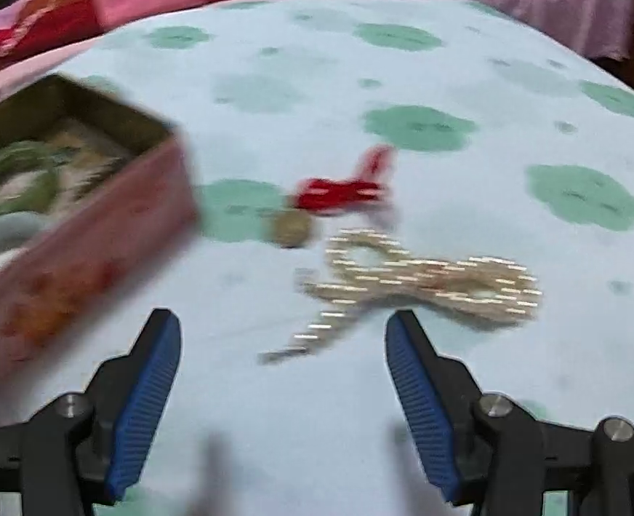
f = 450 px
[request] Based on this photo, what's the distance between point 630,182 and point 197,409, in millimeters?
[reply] roughly 251 mm
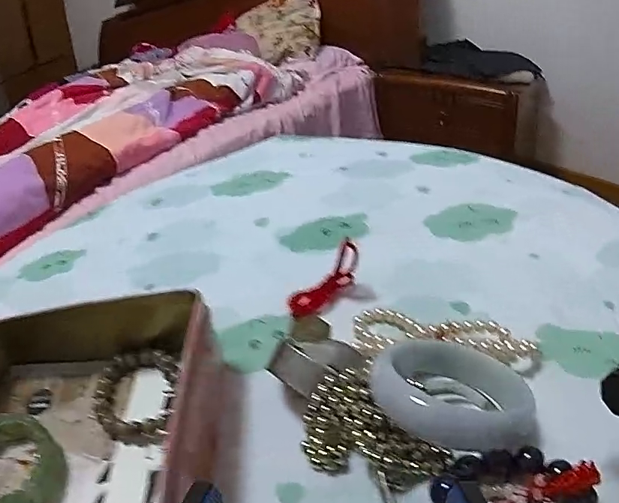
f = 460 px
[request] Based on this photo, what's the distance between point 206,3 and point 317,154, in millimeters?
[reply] roughly 2023 mm
